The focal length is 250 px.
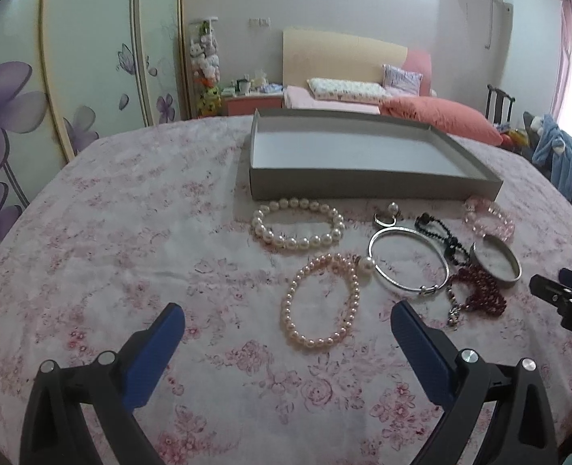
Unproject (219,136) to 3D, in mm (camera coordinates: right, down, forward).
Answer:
(-104, -150, 359)

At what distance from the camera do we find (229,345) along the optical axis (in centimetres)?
13.2

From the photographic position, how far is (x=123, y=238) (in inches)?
7.56

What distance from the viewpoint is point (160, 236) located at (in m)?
0.20

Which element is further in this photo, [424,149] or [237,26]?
[237,26]

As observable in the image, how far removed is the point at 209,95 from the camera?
5.857ft

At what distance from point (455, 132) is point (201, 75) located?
6.235 ft

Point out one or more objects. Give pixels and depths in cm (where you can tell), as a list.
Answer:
- small pearl earring (393, 211): 21.8 cm
- pink crystal bracelet (487, 217)
- thin silver bangle (408, 261)
- empty grey tray (371, 182): 22.5 cm
- white pearl bracelet (298, 226)
- pink pearl bracelet (323, 299)

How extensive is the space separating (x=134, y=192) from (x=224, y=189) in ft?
0.37

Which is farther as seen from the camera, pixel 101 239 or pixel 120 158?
pixel 120 158

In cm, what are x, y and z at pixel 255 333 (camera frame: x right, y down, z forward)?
(-1.9, 6.0, 13.8)

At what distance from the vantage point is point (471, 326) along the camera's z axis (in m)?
0.13

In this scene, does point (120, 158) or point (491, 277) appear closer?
point (491, 277)

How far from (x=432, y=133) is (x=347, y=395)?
1.484ft

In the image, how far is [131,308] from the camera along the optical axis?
14.3cm

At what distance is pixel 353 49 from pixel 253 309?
93.36 inches

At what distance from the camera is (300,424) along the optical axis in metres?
0.10
